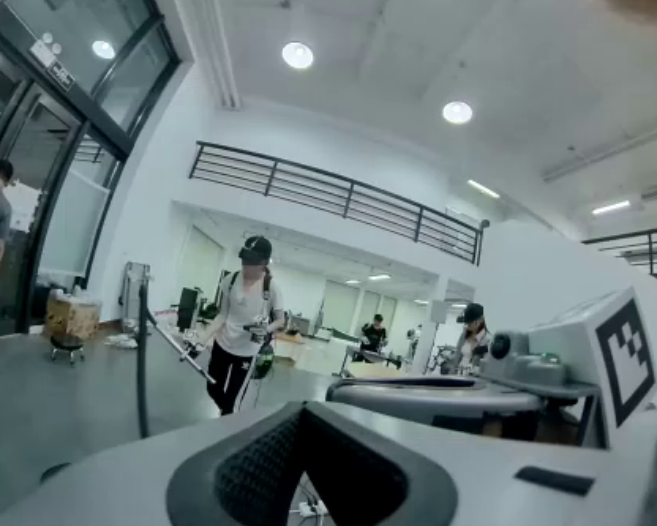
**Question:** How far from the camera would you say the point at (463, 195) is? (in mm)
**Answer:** About 6694 millimeters from the camera.

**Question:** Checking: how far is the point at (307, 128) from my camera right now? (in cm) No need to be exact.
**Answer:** 489 centimeters.

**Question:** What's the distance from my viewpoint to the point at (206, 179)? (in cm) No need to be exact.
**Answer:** The point at (206, 179) sits about 421 centimeters away.

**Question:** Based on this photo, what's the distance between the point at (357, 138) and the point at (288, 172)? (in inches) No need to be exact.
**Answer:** Roughly 73 inches in a straight line.

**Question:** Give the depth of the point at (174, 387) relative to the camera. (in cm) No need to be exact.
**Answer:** Somewhere near 194 centimeters.

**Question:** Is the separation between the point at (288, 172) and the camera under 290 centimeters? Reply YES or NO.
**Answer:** NO

